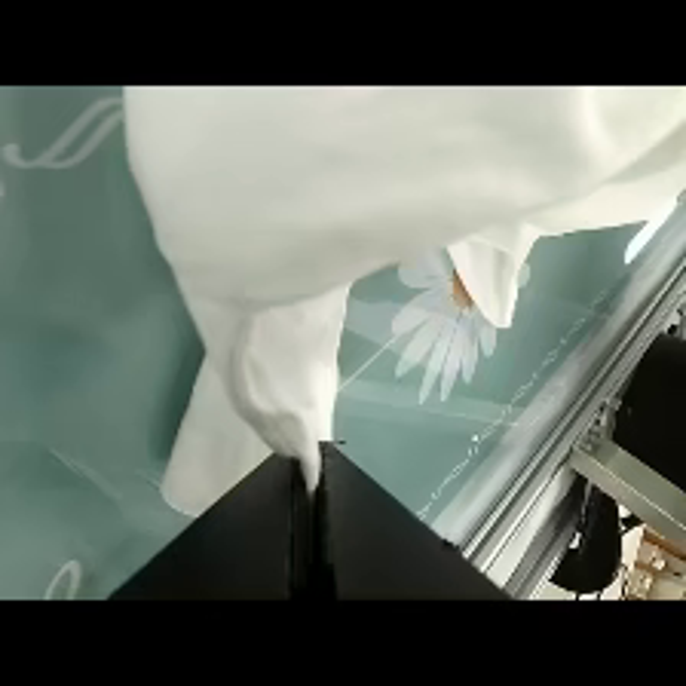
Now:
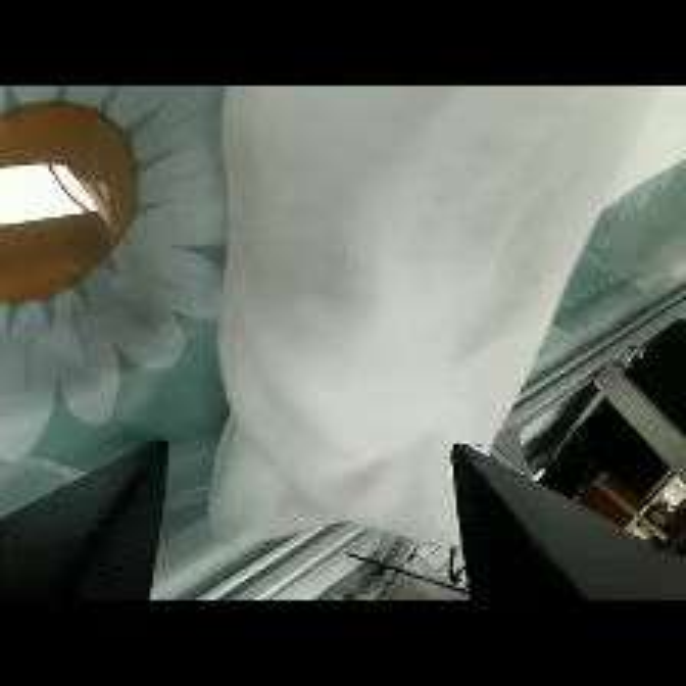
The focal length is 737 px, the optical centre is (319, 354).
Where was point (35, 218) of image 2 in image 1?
out of view
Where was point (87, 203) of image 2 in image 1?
out of view
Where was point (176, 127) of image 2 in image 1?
out of view
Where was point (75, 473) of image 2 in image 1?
out of view
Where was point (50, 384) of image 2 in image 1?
out of view
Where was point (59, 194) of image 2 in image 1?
out of view
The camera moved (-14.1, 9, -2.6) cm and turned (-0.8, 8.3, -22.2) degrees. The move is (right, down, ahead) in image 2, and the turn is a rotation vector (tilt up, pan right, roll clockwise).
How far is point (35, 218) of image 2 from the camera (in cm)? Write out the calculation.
Same point in image 1: out of view, so can't triangulate
Depth by eye ~ 12.5 cm
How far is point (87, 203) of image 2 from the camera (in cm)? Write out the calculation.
Same point in image 1: out of view, so can't triangulate
Depth by eye ~ 13.1 cm
